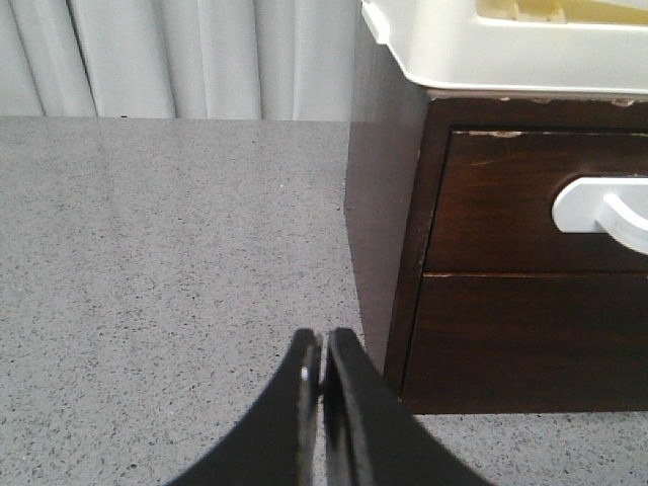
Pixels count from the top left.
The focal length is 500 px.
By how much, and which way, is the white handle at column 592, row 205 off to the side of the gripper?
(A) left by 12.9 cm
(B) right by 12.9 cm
(B) right by 12.9 cm
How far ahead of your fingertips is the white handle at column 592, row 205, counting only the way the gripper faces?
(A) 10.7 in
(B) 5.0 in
(B) 5.0 in
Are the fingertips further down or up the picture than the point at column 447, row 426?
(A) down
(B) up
(B) up
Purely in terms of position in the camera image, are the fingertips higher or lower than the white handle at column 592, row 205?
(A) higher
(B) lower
(B) lower
